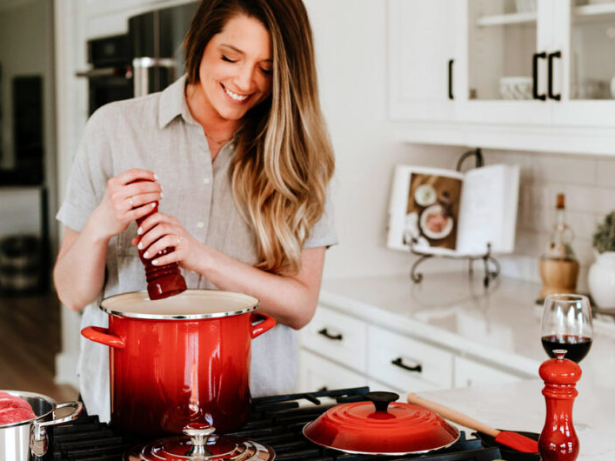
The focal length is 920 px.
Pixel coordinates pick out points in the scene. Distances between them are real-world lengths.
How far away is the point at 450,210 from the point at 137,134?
1.74 metres

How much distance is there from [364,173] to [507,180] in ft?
1.65

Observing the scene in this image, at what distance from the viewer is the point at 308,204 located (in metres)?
1.74

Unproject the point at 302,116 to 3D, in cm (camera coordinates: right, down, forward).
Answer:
(-1, -21, 168)

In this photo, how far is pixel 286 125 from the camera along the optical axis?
1671mm

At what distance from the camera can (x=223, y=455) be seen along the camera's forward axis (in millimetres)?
1061

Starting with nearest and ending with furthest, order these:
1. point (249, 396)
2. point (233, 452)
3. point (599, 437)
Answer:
point (233, 452) < point (249, 396) < point (599, 437)

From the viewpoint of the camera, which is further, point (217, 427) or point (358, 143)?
point (358, 143)

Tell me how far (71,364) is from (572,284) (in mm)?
3013

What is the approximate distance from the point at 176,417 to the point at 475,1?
6.84 feet

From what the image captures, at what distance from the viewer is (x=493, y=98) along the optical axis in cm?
283

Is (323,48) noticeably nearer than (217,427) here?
No

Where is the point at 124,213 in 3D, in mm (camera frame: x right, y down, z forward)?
(-263, -24, 1318)

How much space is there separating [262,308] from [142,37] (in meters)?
2.16

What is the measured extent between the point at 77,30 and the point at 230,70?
10.9ft

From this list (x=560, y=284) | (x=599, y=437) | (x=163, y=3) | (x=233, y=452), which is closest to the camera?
(x=233, y=452)

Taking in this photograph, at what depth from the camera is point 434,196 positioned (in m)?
3.26

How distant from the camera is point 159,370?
1171mm

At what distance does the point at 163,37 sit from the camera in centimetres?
346

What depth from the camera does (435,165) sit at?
345cm

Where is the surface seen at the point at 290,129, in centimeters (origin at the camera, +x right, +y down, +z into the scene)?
(-3, -18, 168)

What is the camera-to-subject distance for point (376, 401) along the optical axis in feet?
3.89
